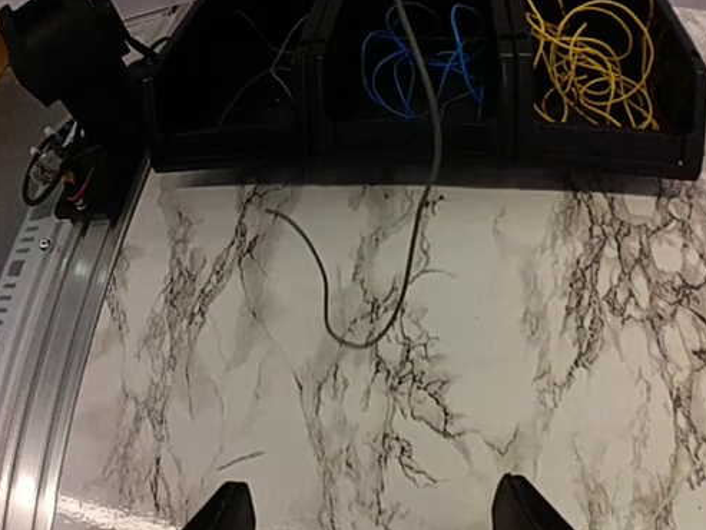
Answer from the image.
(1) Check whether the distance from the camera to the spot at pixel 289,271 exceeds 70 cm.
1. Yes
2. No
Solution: 2. No
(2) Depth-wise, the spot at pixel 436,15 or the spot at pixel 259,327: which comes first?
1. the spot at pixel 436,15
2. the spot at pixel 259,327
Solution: 2. the spot at pixel 259,327
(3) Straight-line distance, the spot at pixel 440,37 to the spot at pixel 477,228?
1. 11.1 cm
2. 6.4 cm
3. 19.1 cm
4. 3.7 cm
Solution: 3. 19.1 cm
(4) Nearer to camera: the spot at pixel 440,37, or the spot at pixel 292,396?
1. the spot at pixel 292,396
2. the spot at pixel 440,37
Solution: 1. the spot at pixel 292,396
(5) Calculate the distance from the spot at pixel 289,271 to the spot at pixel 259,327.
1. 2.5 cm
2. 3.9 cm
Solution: 2. 3.9 cm
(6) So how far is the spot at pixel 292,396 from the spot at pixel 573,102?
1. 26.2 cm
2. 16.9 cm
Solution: 1. 26.2 cm
